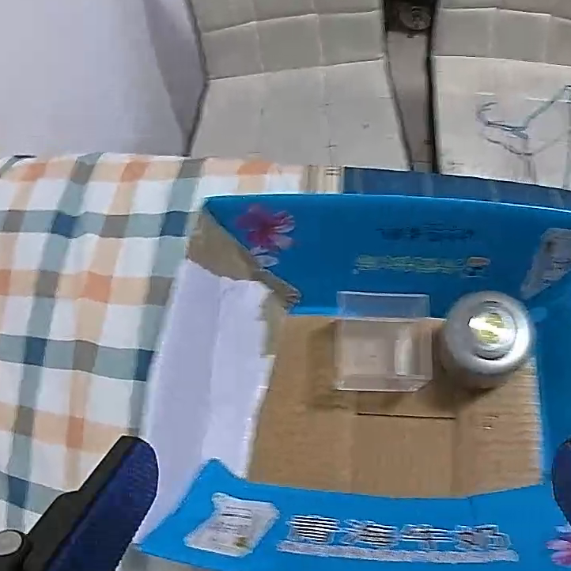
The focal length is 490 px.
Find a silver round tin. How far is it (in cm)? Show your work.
Location: (487, 332)
Edge pixels: (458, 379), (512, 298)
Span in the image = sqrt((512 - 458)^2 + (379 - 298)^2) = 97 px
True span: about 7.4 cm
Depth = focal length * true span / span in the image = 490 * 7.4 / 97 = 37.4 cm
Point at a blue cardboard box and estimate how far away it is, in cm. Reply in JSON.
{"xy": [267, 261], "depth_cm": 38.4}
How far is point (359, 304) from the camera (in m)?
0.412
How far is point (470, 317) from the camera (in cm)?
35.3
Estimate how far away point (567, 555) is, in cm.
25.9
